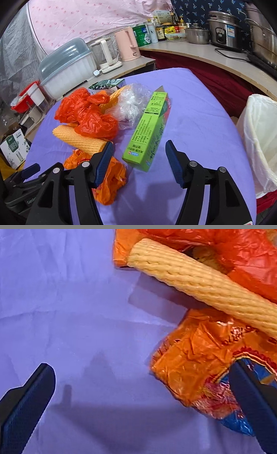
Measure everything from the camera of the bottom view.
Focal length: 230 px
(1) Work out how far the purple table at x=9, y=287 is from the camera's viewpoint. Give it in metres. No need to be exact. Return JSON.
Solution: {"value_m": 0.20}
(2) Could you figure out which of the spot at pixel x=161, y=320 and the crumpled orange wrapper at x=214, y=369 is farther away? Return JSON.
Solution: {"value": "spot at pixel x=161, y=320"}
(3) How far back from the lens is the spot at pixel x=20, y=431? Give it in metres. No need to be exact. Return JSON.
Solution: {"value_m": 0.08}
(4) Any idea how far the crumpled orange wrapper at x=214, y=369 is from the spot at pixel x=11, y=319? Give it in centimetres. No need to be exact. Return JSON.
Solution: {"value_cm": 17}
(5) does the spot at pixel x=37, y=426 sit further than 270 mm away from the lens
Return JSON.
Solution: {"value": false}
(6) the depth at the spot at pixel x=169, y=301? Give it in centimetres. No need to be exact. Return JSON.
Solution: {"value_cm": 20}
